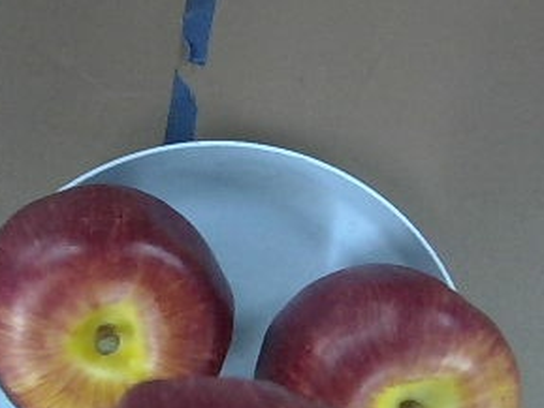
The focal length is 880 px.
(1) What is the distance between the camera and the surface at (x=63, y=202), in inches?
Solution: About 9.6 in
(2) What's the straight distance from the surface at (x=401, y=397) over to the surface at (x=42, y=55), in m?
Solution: About 0.162 m
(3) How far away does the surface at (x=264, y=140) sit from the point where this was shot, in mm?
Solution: About 310 mm
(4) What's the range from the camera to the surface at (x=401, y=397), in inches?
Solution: About 10.1 in
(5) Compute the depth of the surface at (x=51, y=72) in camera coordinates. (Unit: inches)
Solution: About 11.6 in
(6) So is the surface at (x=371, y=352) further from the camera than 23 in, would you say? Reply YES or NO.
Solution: NO
